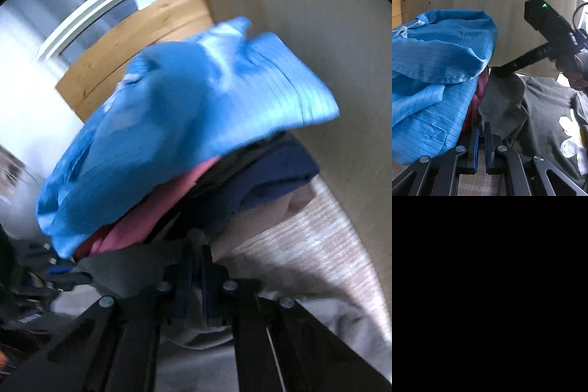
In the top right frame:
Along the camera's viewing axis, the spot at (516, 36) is 36.7 cm out.
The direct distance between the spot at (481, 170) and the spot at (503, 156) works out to 12.4 cm.
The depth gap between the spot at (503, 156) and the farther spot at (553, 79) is 30.0 cm.
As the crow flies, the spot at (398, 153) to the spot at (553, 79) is 43.8 cm.
